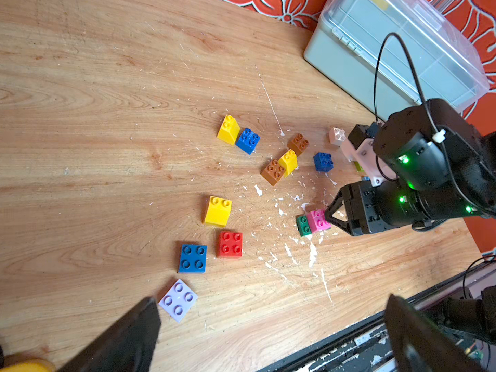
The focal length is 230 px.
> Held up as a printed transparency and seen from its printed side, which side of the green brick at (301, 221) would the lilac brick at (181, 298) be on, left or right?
Left
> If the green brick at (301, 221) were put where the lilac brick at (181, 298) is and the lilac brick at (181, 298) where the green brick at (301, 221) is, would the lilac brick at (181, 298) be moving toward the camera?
No
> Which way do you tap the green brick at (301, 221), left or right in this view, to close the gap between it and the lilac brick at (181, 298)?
Left
